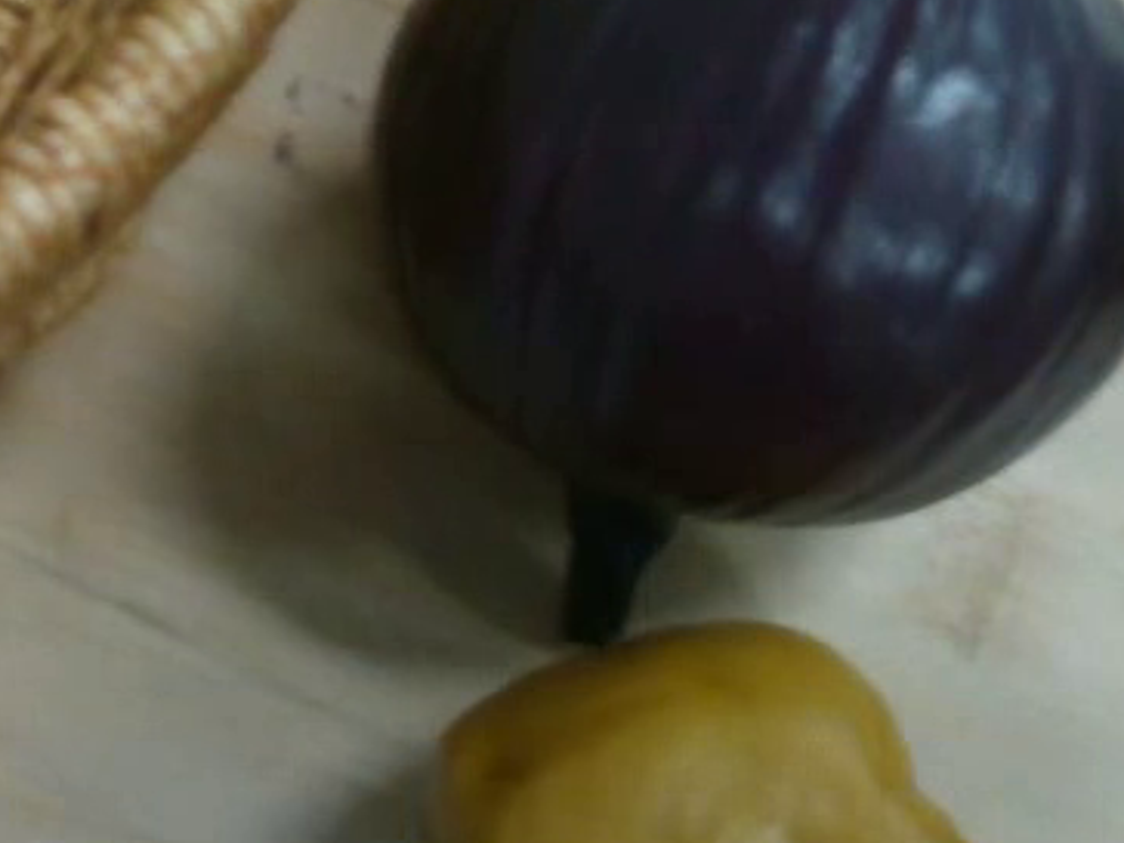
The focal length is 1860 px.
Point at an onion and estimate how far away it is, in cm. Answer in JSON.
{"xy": [782, 177], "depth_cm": 16.4}
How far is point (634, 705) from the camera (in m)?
0.17
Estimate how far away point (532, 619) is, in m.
0.23
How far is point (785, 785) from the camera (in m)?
0.16
